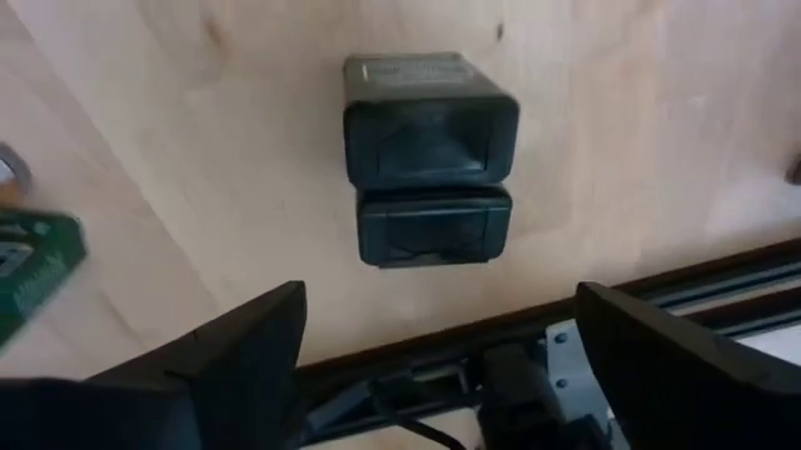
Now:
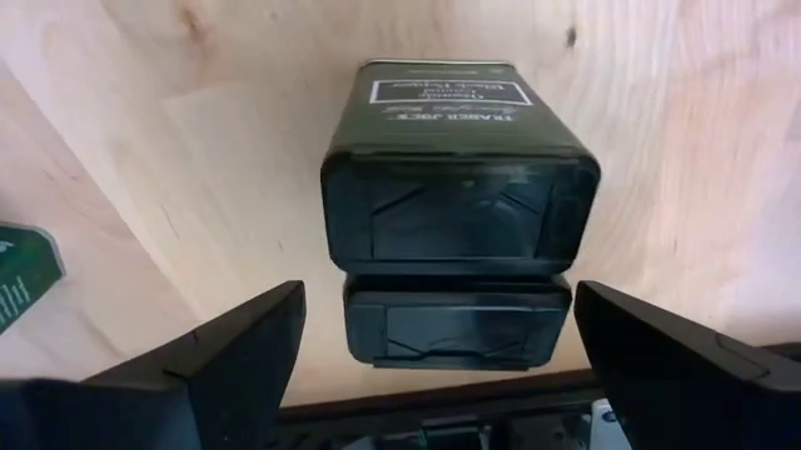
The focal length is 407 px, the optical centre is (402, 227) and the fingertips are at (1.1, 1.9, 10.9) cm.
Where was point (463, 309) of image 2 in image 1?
[440, 213]
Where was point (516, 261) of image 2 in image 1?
[472, 174]
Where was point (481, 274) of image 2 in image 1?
[450, 185]
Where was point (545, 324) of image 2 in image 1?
[495, 222]
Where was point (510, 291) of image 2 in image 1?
[470, 197]
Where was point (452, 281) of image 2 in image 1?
[431, 192]
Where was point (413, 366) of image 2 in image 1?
[407, 265]
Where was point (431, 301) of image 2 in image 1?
[418, 208]
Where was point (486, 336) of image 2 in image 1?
[456, 235]
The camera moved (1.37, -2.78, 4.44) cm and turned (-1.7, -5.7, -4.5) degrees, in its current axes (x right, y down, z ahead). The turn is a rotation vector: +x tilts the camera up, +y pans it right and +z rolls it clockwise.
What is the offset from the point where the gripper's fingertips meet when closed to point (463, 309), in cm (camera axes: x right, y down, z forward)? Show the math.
Same point in image 1: (440, 213)
Lens distortion: small
Corrected for the turn = (440, 213) rotated by (1.7, 5.7, 4.5) degrees = (483, 205)
Parallax in y = 205 - 309 = -104 px
Pixels from centre = 205 - 227 = -22 px
Depth = (focal length * move down - pixels from centre * move ahead) / parallax = (407 * (-2.78) - (-22) * 4.44) / (-104) = (-1131.46 - (-97.68)) / (-104) = -1033.78 / (-104) = 9.9 cm
Right of the camera = (x - centre x) * depth / focal length = (463 - 402) * 9.9 / 407 = 1.5 cm
Down from the camera = (y - centre y) * depth / focal length = (309 - 227) * 9.9 / 407 = 2.0 cm
From the fingertips = (right, down, depth) - fingertips = (1.5, 2.0, 9.9) - (1.1, 1.9, 10.9) = (0.4, 0.1, -1.0) cm
Between the fingers? yes
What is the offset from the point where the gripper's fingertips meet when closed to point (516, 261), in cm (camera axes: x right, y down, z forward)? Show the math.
Same point in image 1: (472, 174)
Lens distortion: small
Corrected for the turn = (472, 174) rotated by (1.7, 5.7, 4.5) degrees = (519, 168)
Parallax in y = 168 - 261 = -93 px
Pixels from centre = 168 - 227 = -59 px
Depth = (focal length * move down - pixels from centre * move ahead) / parallax = (407 * (-2.78) - (-59) * 4.44) / (-93) = (-1131.46 - (-261.96)) / (-93) = -869.5 / (-93) = 9.3 cm
Right of the camera = (x - centre x) * depth / focal length = (516 - 402) * 9.3 / 407 = 2.6 cm
Down from the camera = (y - centre y) * depth / focal length = (261 - 227) * 9.3 / 407 = 0.8 cm
From the fingertips = (right, down, depth) - fingertips = (2.6, 0.8, 9.3) - (1.1, 1.9, 10.9) = (1.5, -1.1, -1.6) cm
Between the fingers? maybe
